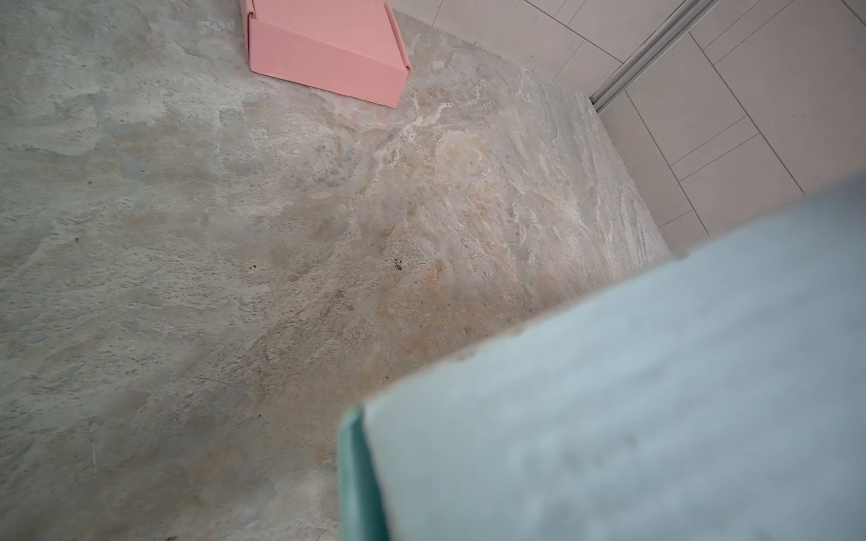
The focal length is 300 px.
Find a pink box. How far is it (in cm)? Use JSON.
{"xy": [323, 43], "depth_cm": 27.5}
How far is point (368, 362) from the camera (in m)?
0.23
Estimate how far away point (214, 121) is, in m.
0.24
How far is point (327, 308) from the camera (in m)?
0.23
